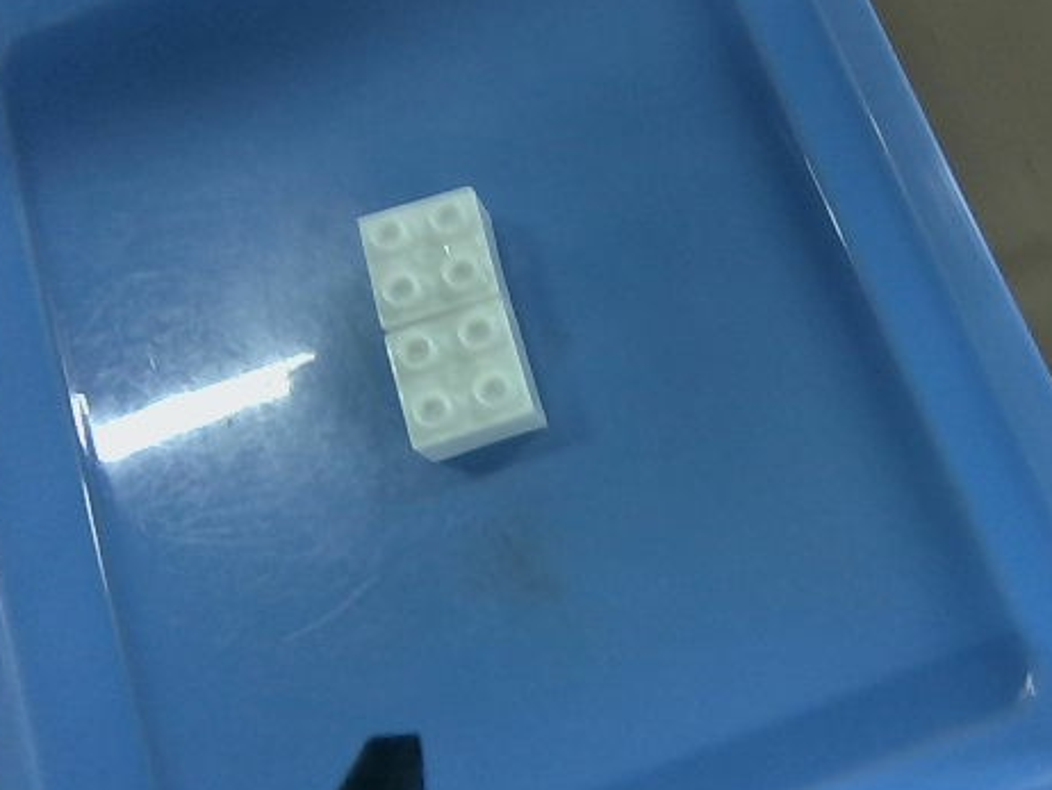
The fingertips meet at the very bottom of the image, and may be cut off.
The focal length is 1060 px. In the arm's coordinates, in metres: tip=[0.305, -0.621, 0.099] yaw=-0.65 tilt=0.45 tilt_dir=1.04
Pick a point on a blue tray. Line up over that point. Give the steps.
Blue tray: at (752, 640)
Going straight down, the gripper lands at: (740, 748)
Offset right in the image ~ 0.004 m
Offset up in the image ~ 0.026 m
Image right, in the arm's axes = (cos(yaw), sin(yaw)) = (cos(-0.65), sin(-0.65)) = (0.796, -0.605)
Image up, in the arm's axes = (-sin(yaw), cos(yaw)) = (0.605, 0.796)
Move = offset right * image right + offset up * image up = 0.004 * (0.796, -0.605) + 0.026 * (0.605, 0.796) = (0.019, 0.018) m
New position = tip + move = (0.305, -0.621) + (0.019, 0.018) = (0.324, -0.603) m
Length of the move = sqrt(0.019**2 + 0.018**2) = 0.026 m
Lined up before moving (within 0.02 m)? 0.026 >= 0.02, so no
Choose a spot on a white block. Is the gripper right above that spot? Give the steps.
White block: at (442, 303)
Going straight down, the gripper lands at: (740, 748)
Offset right in the image ~ -0.072 m
Offset up in the image ~ 0.109 m
Image right, in the arm's axes = (cos(yaw), sin(yaw)) = (cos(-0.65), sin(-0.65)) = (0.796, -0.605)
Image up, in the arm's axes = (-sin(yaw), cos(yaw)) = (0.605, 0.796)
Move = offset right * image right + offset up * image up = -0.072 * (0.796, -0.605) + 0.109 * (0.605, 0.796) = (0.009, 0.130) m
New position = tip + move = (0.305, -0.621) + (0.009, 0.130) = (0.314, -0.491) m
Length of the move = sqrt(0.009**2 + 0.130**2) = 0.130 m
Lined up (within 0.02 m)? 0.130 >= 0.02, so no
